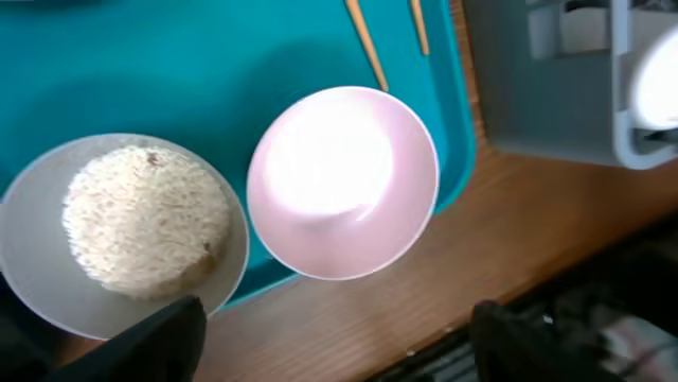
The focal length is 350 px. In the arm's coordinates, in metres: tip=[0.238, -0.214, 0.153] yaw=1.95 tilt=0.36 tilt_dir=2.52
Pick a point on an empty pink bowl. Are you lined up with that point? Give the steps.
Empty pink bowl: pixel (343, 181)
Spot straight below the gripper: (273, 187)
Offset right in the picture ≈ 0.050 m
Offset up in the picture ≈ -0.001 m
Picture right, in the arm's axes = (cos(yaw), sin(yaw)) = (cos(1.95), sin(1.95)) = (-0.370, 0.929)
Picture up, in the arm's axes = (-sin(yaw), cos(yaw)) = (-0.929, -0.370)
Move = offset right × picture right + offset up × picture up = 0.050 × (-0.370, 0.929) + (-0.001) × (-0.929, -0.370) = (-0.018, 0.047) m
Goal = tip + move = (0.238, -0.214) + (-0.018, 0.047) = (0.220, -0.167) m
Length of the move = √((-0.018)² + 0.047²) = 0.050 m
Lined up (within 0.02 m)? 0.050 ≥ 0.02, so no
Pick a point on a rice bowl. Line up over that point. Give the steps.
Rice bowl: pixel (25, 264)
Spot straight below the gripper: (273, 187)
Offset right in the picture ≈ -0.133 m
Offset up in the picture ≈ -0.028 m
Picture right, in the arm's axes = (cos(yaw), sin(yaw)) = (cos(1.95), sin(1.95)) = (-0.370, 0.929)
Picture up, in the arm's axes = (-sin(yaw), cos(yaw)) = (-0.929, -0.370)
Move = offset right × picture right + offset up × picture up = -0.133 × (-0.370, 0.929) + (-0.028) × (-0.929, -0.370) = (0.075, -0.113) m
Goal = tip + move = (0.238, -0.214) + (0.075, -0.113) = (0.313, -0.327) m
Length of the move = √(0.075² + (-0.113)²) = 0.136 m
Lined up before moving (within 0.02 m)? 0.136 ≥ 0.02, so no
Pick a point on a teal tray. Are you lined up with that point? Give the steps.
Teal tray: pixel (159, 73)
Spot straight below the gripper: (273, 187)
Offset right in the picture ≈ -0.064 m
Offset up in the picture ≈ 0.071 m
Picture right, in the arm's axes = (cos(yaw), sin(yaw)) = (cos(1.95), sin(1.95)) = (-0.370, 0.929)
Picture up, in the arm's axes = (-sin(yaw), cos(yaw)) = (-0.929, -0.370)
Move = offset right × picture right + offset up × picture up = -0.064 × (-0.370, 0.929) + 0.071 × (-0.929, -0.370) = (-0.042, -0.086) m
Goal = tip + move = (0.238, -0.214) + (-0.042, -0.086) = (0.196, -0.300) m
Length of the move = √((-0.042)² + (-0.086)²) = 0.096 m
Lined up (within 0.02 m)? 0.096 ≥ 0.02, so no
